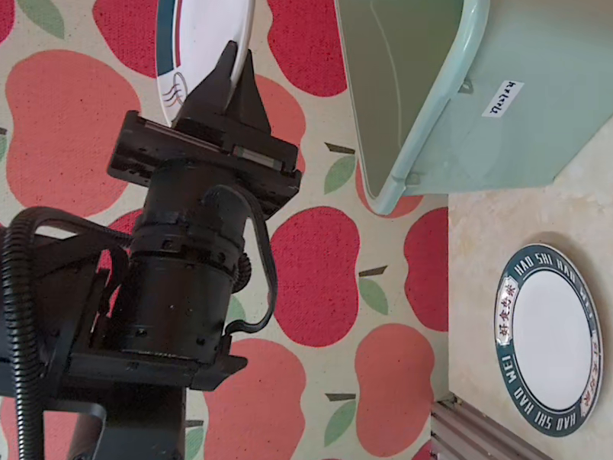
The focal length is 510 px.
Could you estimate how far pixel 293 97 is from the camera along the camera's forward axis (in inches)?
30.14

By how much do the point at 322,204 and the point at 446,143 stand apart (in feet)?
1.274

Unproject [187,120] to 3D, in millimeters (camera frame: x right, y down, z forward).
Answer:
(-63, -61, 330)

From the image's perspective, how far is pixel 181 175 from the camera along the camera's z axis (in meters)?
0.327

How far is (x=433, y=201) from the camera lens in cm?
80.4

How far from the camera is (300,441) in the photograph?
0.768 meters

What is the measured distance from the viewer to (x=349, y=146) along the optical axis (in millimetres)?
780

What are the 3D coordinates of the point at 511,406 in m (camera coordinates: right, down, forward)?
(0.243, 0.198, 0.572)

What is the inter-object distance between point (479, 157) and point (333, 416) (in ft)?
1.585

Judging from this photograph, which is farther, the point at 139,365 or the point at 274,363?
the point at 274,363

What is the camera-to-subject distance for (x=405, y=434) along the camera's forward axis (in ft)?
2.621

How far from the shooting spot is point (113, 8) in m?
0.725

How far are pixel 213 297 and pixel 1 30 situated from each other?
544 mm

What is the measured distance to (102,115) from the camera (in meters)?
0.721

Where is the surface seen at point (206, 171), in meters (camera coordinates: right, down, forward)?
(-0.053, -0.033, 0.329)

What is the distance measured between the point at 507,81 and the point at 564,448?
35.7cm

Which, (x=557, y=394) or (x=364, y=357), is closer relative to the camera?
(x=557, y=394)

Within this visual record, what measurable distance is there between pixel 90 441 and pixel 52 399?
29mm

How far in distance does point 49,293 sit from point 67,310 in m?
0.011

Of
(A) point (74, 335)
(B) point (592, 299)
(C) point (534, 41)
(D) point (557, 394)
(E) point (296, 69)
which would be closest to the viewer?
(A) point (74, 335)

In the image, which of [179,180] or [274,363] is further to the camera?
[274,363]

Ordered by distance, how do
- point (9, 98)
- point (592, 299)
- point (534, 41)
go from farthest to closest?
point (9, 98), point (592, 299), point (534, 41)

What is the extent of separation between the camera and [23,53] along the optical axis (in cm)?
70.7
